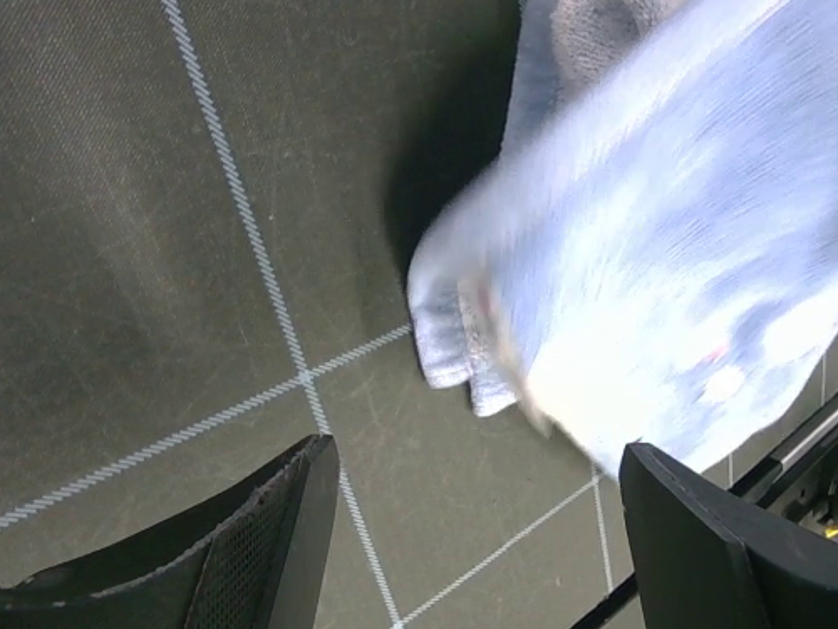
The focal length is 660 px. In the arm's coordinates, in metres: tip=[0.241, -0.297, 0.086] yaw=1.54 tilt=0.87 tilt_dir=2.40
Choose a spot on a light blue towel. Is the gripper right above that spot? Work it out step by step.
Light blue towel: pixel (731, 141)
Spot straight below the gripper: (333, 383)
Offset right in the image ≈ 0.080 m
Offset up in the image ≈ 0.070 m
Image right, in the arm's axes = (cos(yaw), sin(yaw)) = (cos(1.54), sin(1.54)) = (0.031, 1.000)
Image up, in the arm's axes = (-sin(yaw), cos(yaw)) = (-1.000, 0.031)
Move = offset right × image right + offset up × image up = 0.080 × (0.031, 1.000) + 0.070 × (-1.000, 0.031) = (-0.068, 0.082) m
Target = tip + move = (0.241, -0.297) + (-0.068, 0.082) = (0.173, -0.215) m
Distance to move = √((-0.068)² + 0.082²) = 0.107 m
Lined up (within 0.02 m)? 0.107 ≥ 0.02, so no
